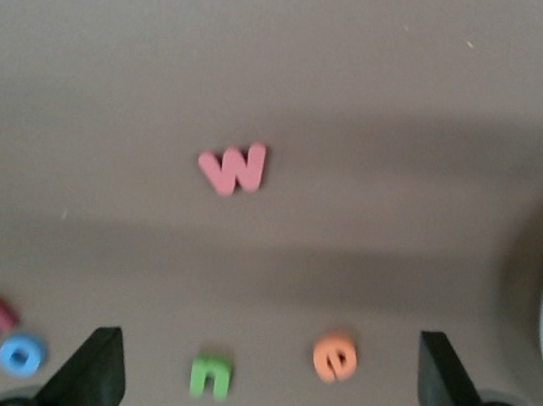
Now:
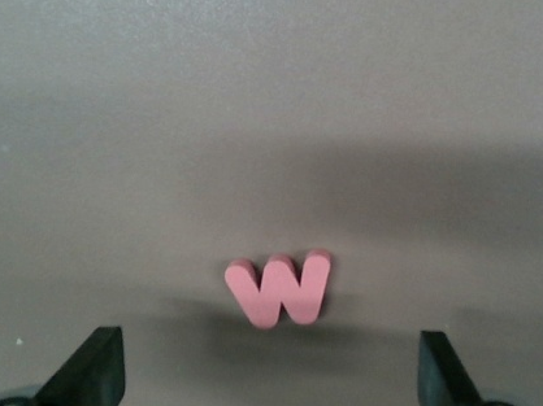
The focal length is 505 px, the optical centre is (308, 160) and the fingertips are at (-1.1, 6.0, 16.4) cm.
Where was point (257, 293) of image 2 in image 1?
[219, 172]
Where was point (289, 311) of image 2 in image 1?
[240, 183]
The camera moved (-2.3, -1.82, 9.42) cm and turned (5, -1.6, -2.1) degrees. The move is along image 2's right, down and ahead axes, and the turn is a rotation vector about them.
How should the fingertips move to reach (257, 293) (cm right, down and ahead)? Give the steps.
Match in image 1: (219, 172)
Lens distortion: small
With the camera's turn undone = (219, 172) rotated by (-5, 1.6, 2.1) degrees = (232, 213)
Shift in y = 213 − 293 = -80 px
Pixels from centre = 213 − 160 = 53 px
Depth = (focal length × move down − pixels from centre × move ahead) / shift = (505 × (-1.82) − 53 × 9.42) / (-80) = (-919.1 − 499.26) / (-80) = -1418.36 / (-80) = 17.7 cm
Right of the camera = (x − centre x) × depth / focal length = (257 − 308) × 17.7 / 505 = -1.8 cm
Down from the camera = (y − centre y) × depth / focal length = (293 − 160) × 17.7 / 505 = 4.7 cm
From the fingertips = (right, down, depth) − fingertips = (-1.8, 4.7, 17.7) − (-1.1, 6.0, 16.4) = (-0.7, -1.3, 1.3) cm
Would the fingertips close on that exact spot? no
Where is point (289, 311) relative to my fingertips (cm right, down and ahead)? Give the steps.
Match in image 1: (240, 183)
Lens distortion: small
With the camera's turn undone = (240, 183) rotated by (-5, 1.6, 2.1) degrees = (252, 225)
Shift in y = 225 − 311 = -86 px
Pixels from centre = 225 − 160 = 65 px
Depth = (focal length × move down − pixels from centre × move ahead) / shift = (505 × (-1.82) − 65 × 9.42) / (-86) = (-919.1 − 612.3) / (-86) = -1531.4 / (-86) = 17.8 cm
Right of the camera = (x − centre x) × depth / focal length = (289 − 308) × 17.8 / 505 = -0.7 cm
Down from the camera = (y − centre y) × depth / focal length = (311 − 160) × 17.8 / 505 = 5.3 cm
From the fingertips = (right, down, depth) − fingertips = (-0.7, 5.3, 17.8) − (-1.1, 6.0, 16.4) = (0.4, -0.7, 1.4) cm
Would the fingertips close on that exact spot? maybe
